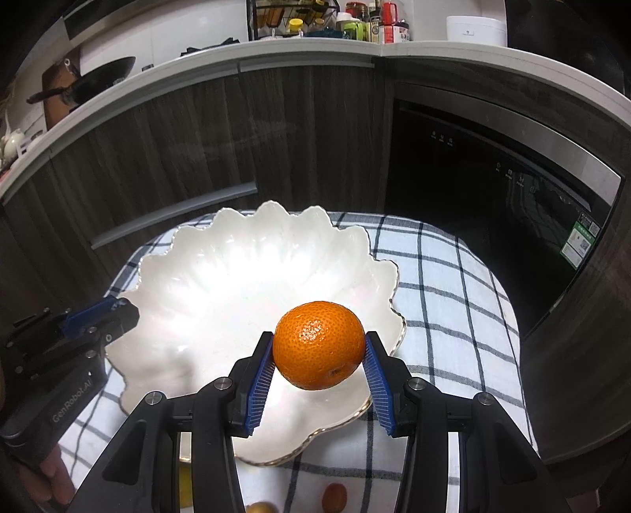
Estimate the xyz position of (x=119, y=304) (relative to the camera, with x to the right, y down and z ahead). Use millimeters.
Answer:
(-155, 25, 140)

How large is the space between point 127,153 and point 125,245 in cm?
29.5

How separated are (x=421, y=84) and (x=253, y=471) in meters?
0.737

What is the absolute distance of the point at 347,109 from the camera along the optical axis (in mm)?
562

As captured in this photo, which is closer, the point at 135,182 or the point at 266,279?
the point at 266,279

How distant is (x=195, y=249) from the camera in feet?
0.925

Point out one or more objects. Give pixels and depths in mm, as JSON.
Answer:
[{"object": "orange", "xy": [318, 344], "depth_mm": 96}, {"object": "checked cloth", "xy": [453, 284], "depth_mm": 275}]

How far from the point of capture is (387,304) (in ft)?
0.653

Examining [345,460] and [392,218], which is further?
[392,218]

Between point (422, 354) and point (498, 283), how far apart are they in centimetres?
18.0

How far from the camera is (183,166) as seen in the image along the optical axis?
1.709 feet

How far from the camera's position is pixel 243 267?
0.301 metres

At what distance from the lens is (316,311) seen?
107mm

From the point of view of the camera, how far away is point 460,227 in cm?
49.8

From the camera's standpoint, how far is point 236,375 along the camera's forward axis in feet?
0.254

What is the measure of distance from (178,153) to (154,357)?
20.64 inches

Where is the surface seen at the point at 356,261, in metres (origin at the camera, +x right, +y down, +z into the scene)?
(0.039, -0.012, 0.253)

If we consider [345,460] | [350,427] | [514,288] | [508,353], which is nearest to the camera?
[345,460]
